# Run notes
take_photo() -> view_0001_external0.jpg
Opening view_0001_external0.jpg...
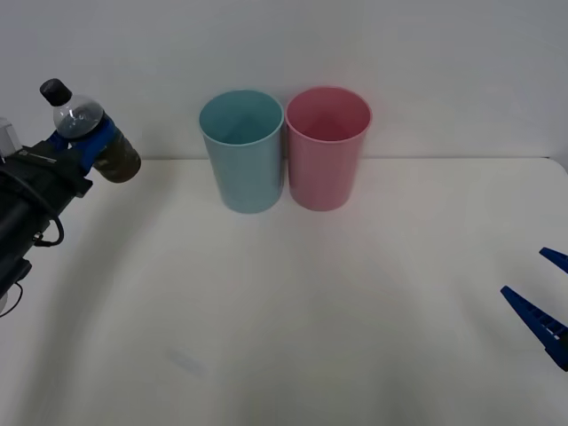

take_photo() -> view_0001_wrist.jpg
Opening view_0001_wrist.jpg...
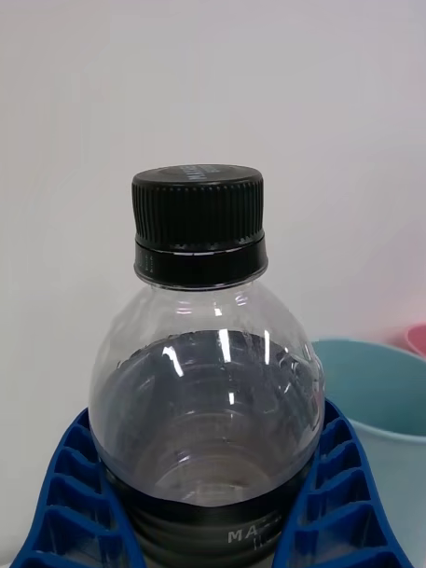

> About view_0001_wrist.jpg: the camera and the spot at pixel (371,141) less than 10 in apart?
No.
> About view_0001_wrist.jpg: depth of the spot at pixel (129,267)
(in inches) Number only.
13.0
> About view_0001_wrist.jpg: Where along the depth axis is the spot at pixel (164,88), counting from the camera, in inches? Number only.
11.7
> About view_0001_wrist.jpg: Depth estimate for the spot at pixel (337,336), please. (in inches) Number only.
16.6
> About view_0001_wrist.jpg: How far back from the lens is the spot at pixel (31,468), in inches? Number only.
14.0
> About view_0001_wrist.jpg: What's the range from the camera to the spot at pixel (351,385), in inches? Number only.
15.9
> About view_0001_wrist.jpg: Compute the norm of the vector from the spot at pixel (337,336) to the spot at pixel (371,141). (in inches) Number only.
8.5
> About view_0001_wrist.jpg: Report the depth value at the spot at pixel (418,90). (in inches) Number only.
15.2
